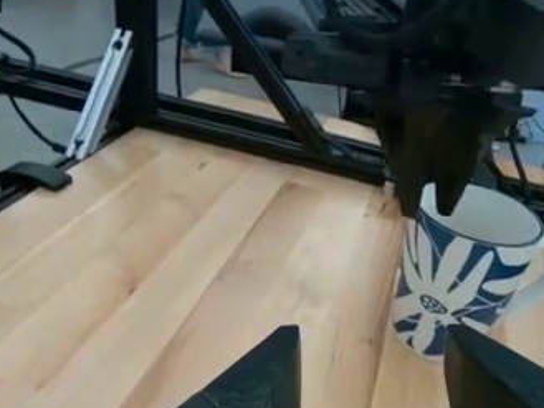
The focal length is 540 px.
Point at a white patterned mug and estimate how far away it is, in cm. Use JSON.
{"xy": [470, 250], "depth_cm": 31.7}
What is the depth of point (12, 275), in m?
0.381
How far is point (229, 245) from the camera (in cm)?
45.8
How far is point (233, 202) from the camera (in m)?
0.521
